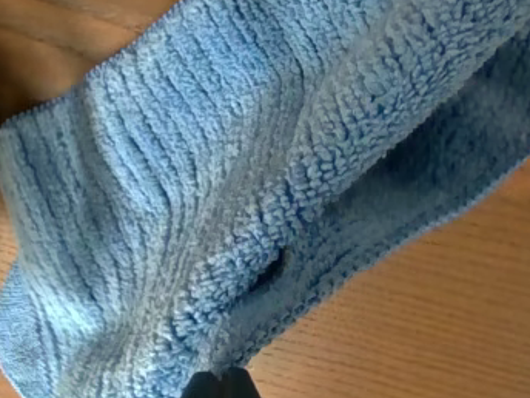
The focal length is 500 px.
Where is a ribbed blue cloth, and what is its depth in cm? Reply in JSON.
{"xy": [333, 96], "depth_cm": 13.5}
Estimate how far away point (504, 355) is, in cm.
19.2
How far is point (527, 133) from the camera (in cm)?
14.6
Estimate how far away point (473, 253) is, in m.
0.177
